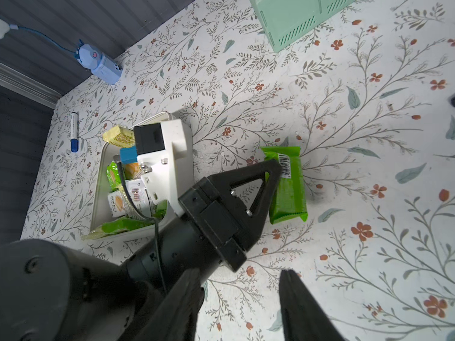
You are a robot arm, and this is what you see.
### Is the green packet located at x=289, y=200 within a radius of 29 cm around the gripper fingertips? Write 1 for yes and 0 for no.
1

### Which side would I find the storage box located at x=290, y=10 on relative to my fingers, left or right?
Right

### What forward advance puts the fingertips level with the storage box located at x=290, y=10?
12.0 in

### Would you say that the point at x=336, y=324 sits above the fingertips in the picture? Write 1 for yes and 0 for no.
0

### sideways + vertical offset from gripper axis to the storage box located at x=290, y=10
Right: 2.8 in and up: 5.8 in

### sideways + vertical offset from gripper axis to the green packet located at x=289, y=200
Right: 2.0 in and down: 1.6 in

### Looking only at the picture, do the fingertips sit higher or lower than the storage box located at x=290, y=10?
Lower

